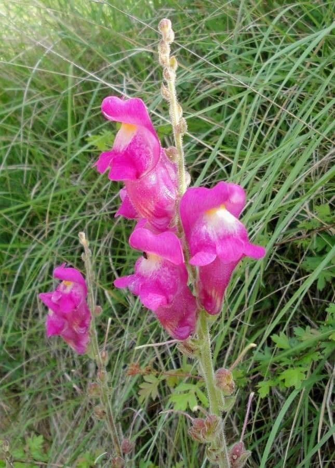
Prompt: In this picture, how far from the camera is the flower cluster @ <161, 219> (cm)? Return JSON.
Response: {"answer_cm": 25.0}

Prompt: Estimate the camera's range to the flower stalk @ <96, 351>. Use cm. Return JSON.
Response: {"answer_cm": 32.2}

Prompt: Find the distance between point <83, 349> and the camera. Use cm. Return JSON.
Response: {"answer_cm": 33.1}

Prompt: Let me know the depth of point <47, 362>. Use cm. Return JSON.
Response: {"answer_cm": 43.0}

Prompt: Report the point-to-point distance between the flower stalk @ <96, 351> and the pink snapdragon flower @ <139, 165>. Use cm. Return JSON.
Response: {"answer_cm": 10.3}

